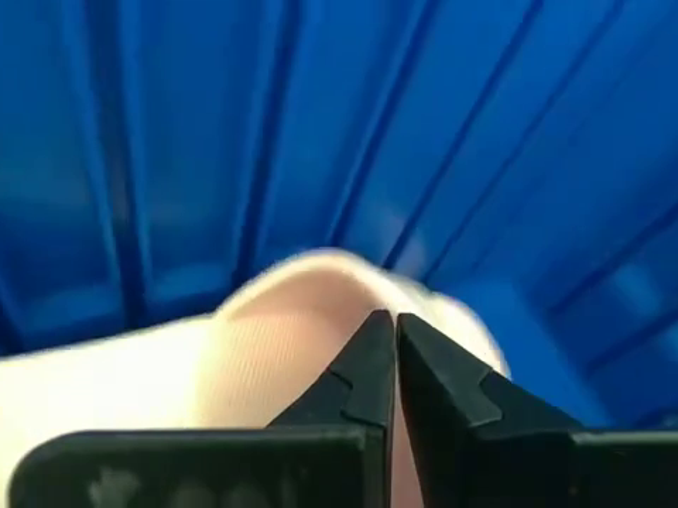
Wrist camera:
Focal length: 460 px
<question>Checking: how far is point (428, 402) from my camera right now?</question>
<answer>78 mm.</answer>
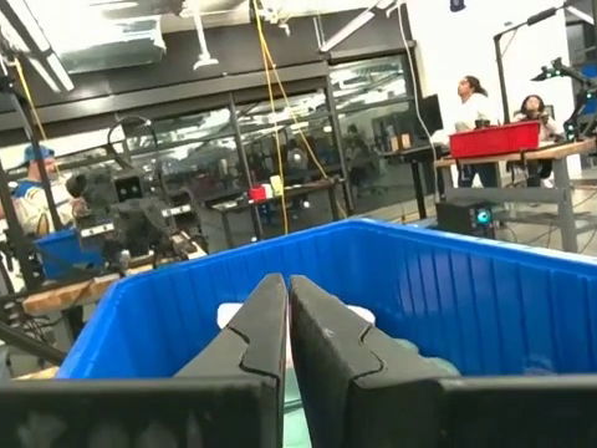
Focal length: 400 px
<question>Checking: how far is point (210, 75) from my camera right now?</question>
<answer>4965 mm.</answer>
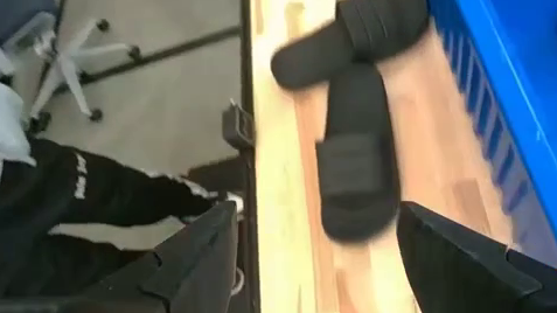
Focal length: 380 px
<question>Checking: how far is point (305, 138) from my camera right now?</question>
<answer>526 mm.</answer>
